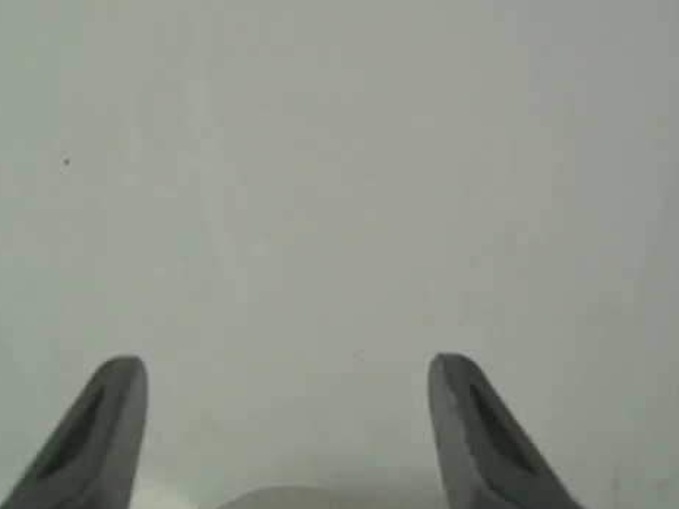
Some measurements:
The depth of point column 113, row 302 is 29.2 inches.
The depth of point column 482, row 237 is 22.0 inches.
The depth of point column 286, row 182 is 23.8 inches.
